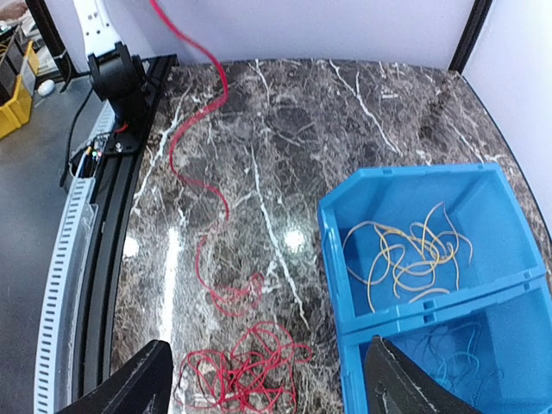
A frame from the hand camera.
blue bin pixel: (x=388, y=194)
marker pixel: not in the image
